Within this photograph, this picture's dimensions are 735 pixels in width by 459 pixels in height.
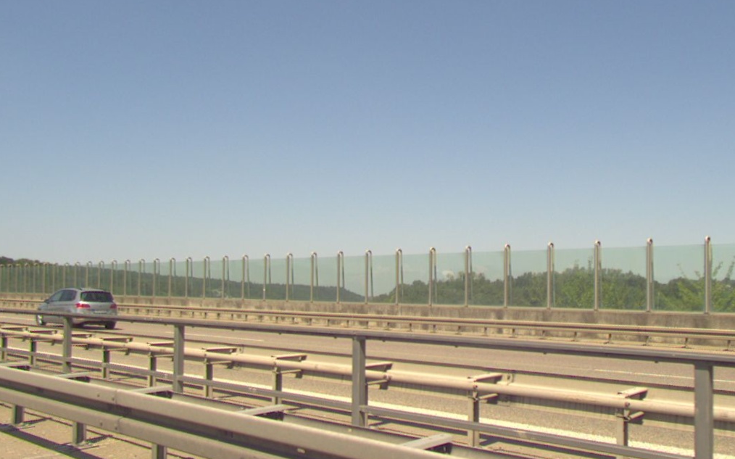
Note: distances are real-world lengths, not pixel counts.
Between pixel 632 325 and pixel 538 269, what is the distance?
433 centimetres

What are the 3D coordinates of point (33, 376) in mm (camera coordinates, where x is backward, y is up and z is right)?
(-11373, -2216, -5104)

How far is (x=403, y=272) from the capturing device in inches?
1296

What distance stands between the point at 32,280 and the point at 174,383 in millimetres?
57868

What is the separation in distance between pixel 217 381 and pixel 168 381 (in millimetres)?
805

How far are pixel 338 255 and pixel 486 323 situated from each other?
415 inches

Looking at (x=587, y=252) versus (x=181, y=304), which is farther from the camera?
(x=181, y=304)

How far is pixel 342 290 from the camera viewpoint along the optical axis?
3596 centimetres

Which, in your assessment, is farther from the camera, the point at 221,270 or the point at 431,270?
the point at 221,270

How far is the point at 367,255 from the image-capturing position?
34678 mm

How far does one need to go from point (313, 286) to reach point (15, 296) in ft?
132

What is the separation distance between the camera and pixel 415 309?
3209cm

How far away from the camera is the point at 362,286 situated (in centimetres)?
3457

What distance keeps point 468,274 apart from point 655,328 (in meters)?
8.46

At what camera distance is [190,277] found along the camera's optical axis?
46197 millimetres

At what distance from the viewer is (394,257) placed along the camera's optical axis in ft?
108

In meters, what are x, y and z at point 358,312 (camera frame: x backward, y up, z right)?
(-34.37, -3.84, -0.37)

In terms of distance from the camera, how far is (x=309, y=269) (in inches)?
1467

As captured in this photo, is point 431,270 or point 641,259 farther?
point 431,270

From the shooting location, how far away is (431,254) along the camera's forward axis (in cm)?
3169

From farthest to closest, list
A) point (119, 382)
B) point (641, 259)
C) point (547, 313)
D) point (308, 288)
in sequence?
1. point (308, 288)
2. point (547, 313)
3. point (641, 259)
4. point (119, 382)

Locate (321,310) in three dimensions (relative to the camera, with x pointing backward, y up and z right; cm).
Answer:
(-3638, -397, -225)

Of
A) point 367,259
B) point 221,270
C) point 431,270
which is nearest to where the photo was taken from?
point 431,270
